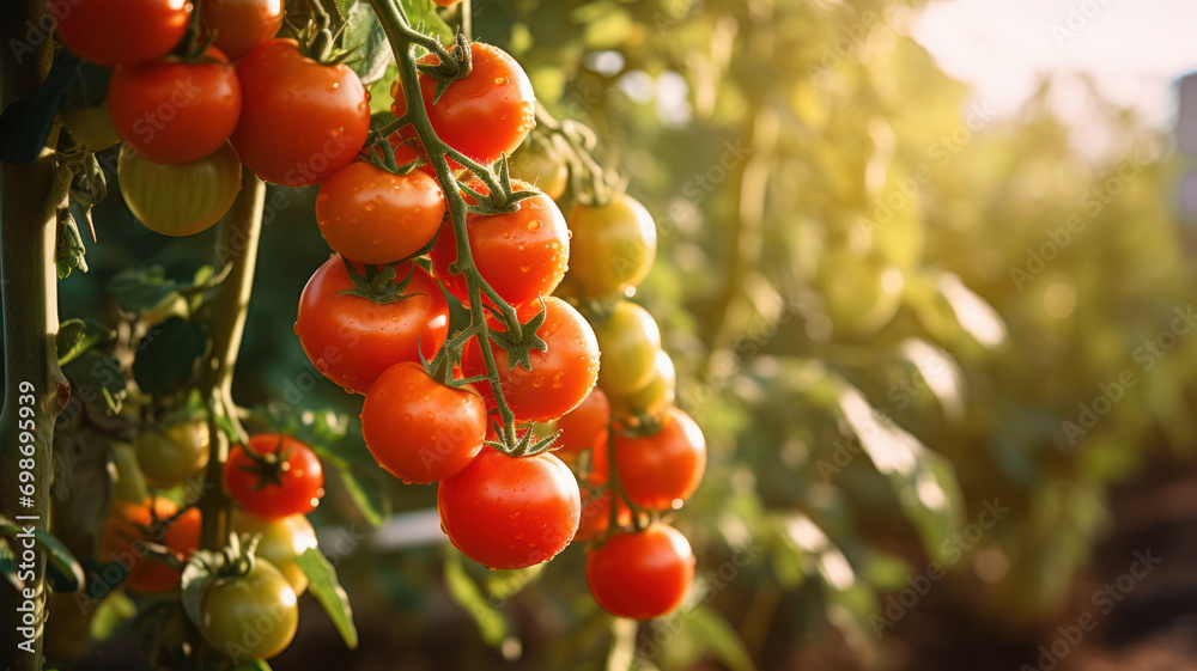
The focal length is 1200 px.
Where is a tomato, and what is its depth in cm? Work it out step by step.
Position in the image: (368, 325)
Endpoints: (296, 330), (448, 321)
Apparent size = √((448 - 296)² + (330 - 321)²) = 152 px
Physical size ≈ 4.5 cm
Distance from the camera = focal length × physical size / apparent size = 1200 × 4.5 / 152 = 35.5 cm
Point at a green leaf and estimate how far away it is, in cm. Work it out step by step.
Position in the image: (329, 593)
Endpoints: (307, 549), (357, 646)
Apparent size = √((357 - 307)² + (646 - 549)²) = 109 px
Physical size ≈ 4.2 cm
Distance from the camera = focal length × physical size / apparent size = 1200 × 4.2 / 109 = 46.2 cm
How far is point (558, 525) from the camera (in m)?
0.358
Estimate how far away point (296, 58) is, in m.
0.343
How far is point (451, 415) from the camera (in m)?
0.338
